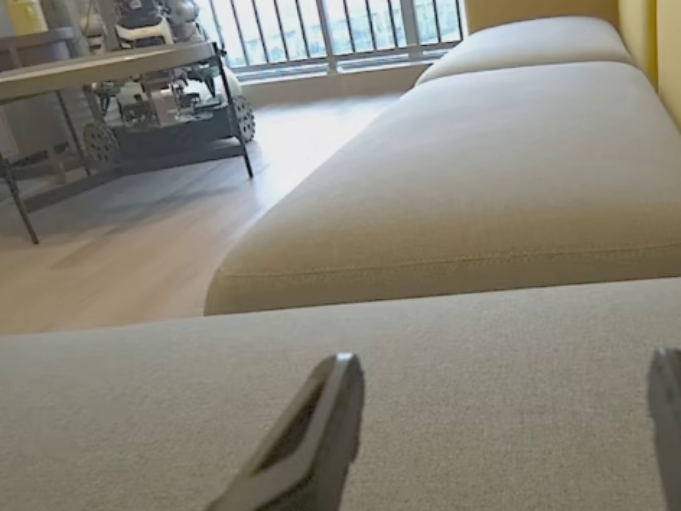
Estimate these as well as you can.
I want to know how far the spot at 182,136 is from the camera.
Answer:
Roughly 3192mm
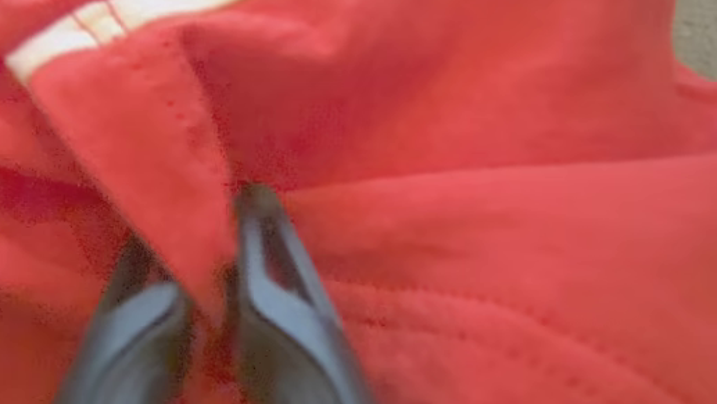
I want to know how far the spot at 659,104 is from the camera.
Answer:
Roughly 127mm
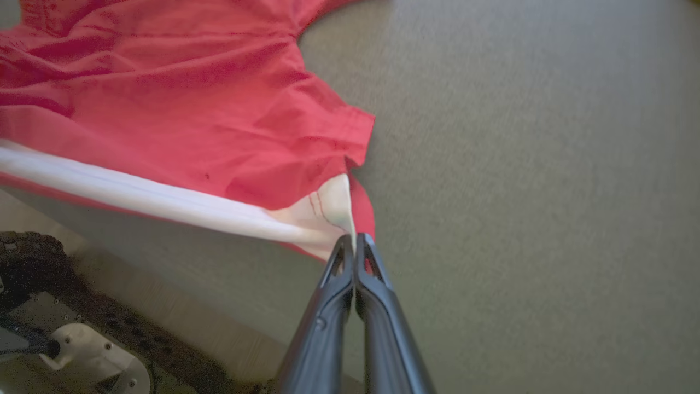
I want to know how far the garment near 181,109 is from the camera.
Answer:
Roughly 231mm
